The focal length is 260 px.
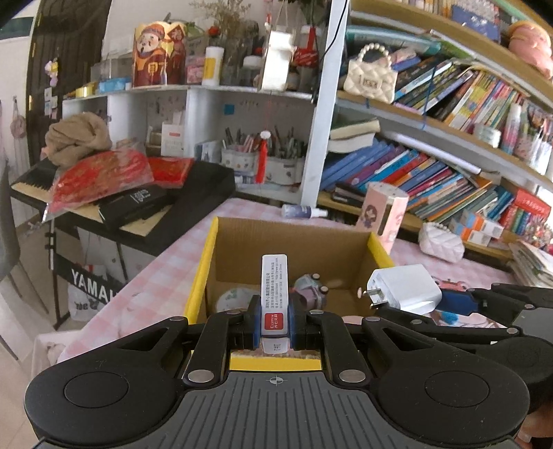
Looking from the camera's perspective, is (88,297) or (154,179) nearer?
(154,179)

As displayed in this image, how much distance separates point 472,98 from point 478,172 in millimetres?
214

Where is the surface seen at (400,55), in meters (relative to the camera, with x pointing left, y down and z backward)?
(-0.305, -0.457, -0.468)

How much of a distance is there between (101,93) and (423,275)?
3.782 feet

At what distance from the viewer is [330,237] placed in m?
0.368

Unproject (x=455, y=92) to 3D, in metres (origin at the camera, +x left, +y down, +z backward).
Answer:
(-0.478, -0.395, -0.490)

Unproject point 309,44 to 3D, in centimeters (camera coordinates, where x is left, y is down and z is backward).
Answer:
(-8.6, -52.8, -55.2)

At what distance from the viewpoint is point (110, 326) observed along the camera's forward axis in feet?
0.932

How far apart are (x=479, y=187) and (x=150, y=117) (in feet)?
4.180

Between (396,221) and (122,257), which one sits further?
(122,257)

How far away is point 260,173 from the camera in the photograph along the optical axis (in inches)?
25.61

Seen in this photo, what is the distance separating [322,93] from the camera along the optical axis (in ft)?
1.708

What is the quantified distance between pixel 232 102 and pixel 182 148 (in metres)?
0.272

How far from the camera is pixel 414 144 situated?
1.850ft

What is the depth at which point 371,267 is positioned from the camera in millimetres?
358

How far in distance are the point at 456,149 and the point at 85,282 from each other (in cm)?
141.7

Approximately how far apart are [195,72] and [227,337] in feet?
2.653

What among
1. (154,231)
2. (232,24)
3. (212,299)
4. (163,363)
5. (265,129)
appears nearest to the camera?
(163,363)

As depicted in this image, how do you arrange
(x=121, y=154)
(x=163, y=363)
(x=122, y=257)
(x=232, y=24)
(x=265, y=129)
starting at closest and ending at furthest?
(x=163, y=363)
(x=232, y=24)
(x=121, y=154)
(x=265, y=129)
(x=122, y=257)

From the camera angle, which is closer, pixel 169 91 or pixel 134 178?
pixel 134 178

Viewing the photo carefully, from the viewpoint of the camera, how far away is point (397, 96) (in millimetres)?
525

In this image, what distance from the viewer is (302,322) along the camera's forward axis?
10.0 centimetres

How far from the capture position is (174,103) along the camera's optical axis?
35.65 inches
